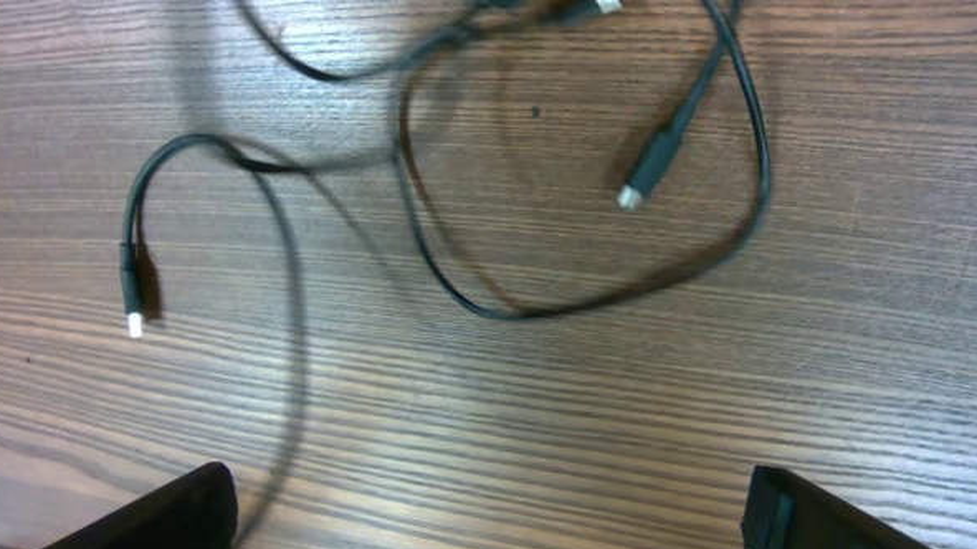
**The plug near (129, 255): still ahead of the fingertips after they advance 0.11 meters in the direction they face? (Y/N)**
Y

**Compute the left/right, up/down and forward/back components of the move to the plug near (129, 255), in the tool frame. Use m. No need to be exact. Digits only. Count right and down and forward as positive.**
[-0.19, 0.02, 0.18]

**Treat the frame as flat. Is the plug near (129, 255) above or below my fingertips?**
above

